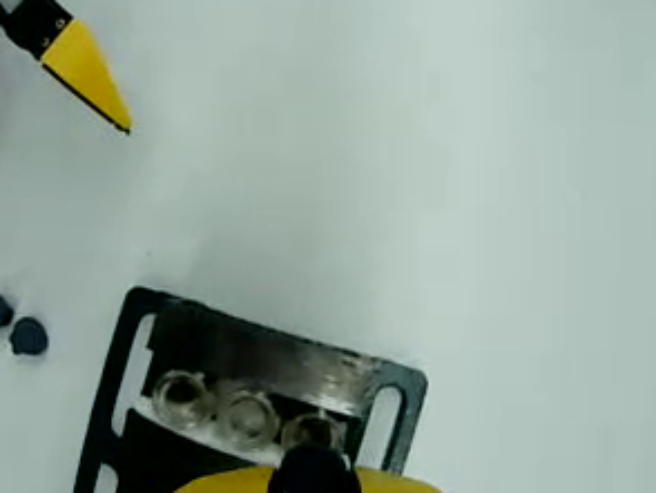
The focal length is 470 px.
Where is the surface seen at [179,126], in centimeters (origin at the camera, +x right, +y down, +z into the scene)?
(-7.1, -5.8, 21.5)

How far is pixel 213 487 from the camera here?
9.1 centimetres

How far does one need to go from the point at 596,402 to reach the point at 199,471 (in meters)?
0.181

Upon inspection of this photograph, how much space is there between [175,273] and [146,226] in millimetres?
26

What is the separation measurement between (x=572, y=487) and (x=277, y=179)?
20.4 centimetres

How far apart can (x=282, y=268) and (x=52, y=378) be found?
119mm

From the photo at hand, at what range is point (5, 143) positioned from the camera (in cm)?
20.9

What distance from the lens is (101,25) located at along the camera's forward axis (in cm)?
22.8

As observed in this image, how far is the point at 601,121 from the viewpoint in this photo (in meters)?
0.229

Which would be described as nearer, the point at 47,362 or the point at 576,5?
the point at 47,362

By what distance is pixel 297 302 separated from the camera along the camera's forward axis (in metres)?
0.199

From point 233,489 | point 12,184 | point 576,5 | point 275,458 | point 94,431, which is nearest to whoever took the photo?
point 233,489

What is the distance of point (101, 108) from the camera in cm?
15.3

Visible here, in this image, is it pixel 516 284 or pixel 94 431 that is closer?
pixel 94 431

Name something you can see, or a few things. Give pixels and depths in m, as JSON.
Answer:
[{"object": "dark rubber stopper", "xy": [315, 476], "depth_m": 0.112}]

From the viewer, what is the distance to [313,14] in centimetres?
23.4

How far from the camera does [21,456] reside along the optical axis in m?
0.175

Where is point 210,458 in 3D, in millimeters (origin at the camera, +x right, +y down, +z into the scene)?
(-38, 70, 142)
